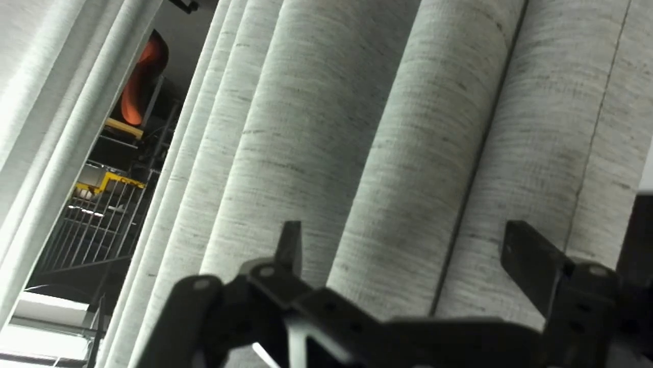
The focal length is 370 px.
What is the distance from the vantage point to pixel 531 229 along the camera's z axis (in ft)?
0.468

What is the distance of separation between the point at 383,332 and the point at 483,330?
2.8 cm

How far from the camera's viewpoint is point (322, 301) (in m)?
0.094

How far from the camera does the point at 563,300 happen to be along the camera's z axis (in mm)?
94

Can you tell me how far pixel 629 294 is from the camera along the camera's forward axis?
0.111m

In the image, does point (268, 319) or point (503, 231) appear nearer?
point (268, 319)

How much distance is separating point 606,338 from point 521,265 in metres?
0.064

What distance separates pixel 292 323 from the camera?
0.095 m

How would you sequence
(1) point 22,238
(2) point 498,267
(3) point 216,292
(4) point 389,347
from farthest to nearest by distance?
(1) point 22,238
(2) point 498,267
(3) point 216,292
(4) point 389,347

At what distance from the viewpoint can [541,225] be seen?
0.541ft

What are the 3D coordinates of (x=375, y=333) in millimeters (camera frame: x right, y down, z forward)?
(10, 33, 82)

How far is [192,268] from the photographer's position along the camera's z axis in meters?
0.261

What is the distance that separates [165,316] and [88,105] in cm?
191.7

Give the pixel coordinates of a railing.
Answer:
[97, 232]

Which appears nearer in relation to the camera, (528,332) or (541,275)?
(528,332)

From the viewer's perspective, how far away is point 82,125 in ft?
5.431

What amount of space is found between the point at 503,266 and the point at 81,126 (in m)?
1.917

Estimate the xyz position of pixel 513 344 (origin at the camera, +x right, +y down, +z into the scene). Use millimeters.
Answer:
(43, 37, 87)
